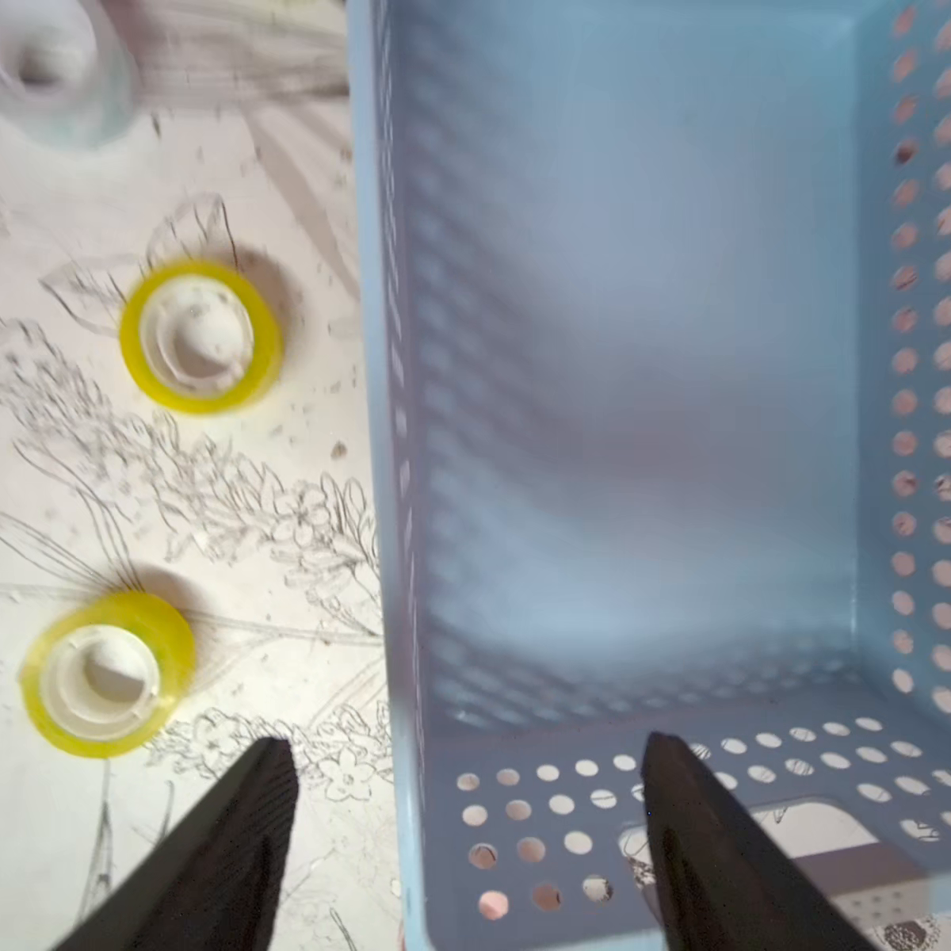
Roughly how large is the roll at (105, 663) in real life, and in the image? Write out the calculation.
Actual span ≈ 4.7 cm
Edge pixels: (79, 610), (144, 742)
Span in the image = √((144 − 79)² + (742 − 610)²) = 147 px
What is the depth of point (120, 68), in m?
0.181
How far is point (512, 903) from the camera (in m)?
0.144
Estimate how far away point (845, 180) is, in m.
0.223
